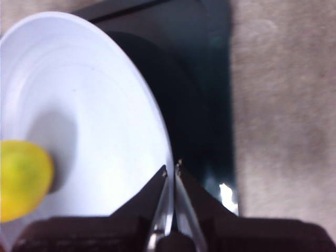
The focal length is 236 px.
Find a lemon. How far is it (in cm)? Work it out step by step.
Pixel: (21, 179)
Edges: (27, 141), (27, 213)
Size in pixels = 213 − 141 = 72 px
Physical size ≈ 5.1 cm
Distance from the camera = focal length × physical size / size in pixels = 236 × 5.1 / 72 = 16.7 cm
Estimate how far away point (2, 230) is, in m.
0.191
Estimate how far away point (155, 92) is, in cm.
15.8
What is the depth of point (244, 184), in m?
0.142
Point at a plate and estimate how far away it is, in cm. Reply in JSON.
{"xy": [95, 105], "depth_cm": 17.0}
